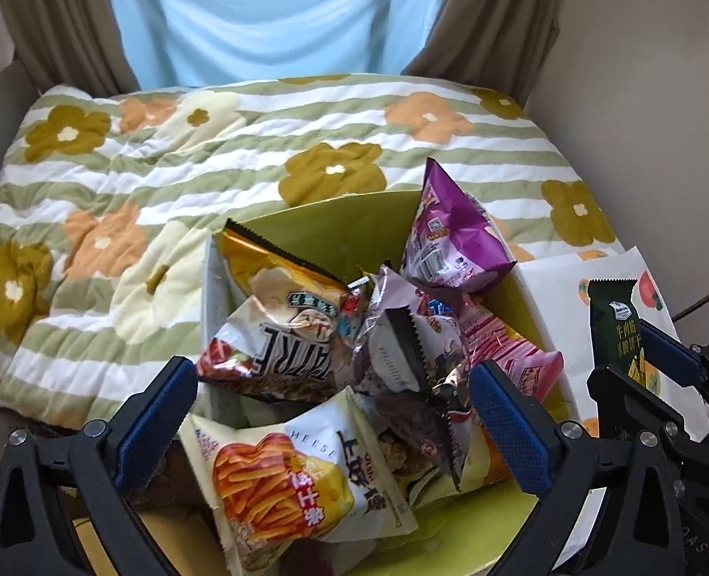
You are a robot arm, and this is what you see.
- From the camera, how far is the surface at [237, 461]? A rough figure will do.
- Roughly 14 cm.
- If I'm looking through this camera, how far away is the surface at [136, 282]? A rough figure will do.
- I'd say 52 cm.
- Range to the surface at [249, 23]? A rough figure will do.
- About 85 cm from the camera.
- Tell me the distance between the surface at [249, 23] and the surface at [460, 439]. A rough figure will do.
- 133 cm or so.
- In the actual world, the surface at [136, 282] is how far from the surface at [165, 25]? A rough figure will do.
- 101 cm or so.
- In three-dimensional space, how far apart are the surface at [585, 386] and the surface at [293, 199]? A rough figure will do.
- Estimated: 63 cm.
- How much further from the camera does the surface at [585, 386] appear to be than the surface at [460, 439]? A rough figure will do.
- by 17 cm
- Is the surface at [165, 25] in excess of 30 cm from the lens?
- yes
